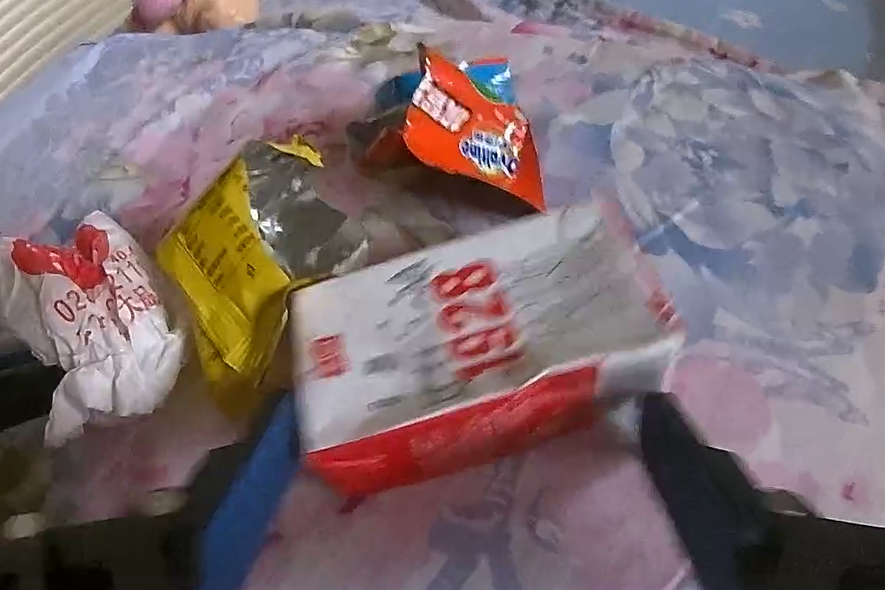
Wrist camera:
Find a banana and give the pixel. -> I don't see a banana.
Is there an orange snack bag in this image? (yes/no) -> Yes
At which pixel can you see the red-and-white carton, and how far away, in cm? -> x=490, y=327, 11.5 centimeters
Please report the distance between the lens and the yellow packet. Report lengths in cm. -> Approx. 13.0 centimeters
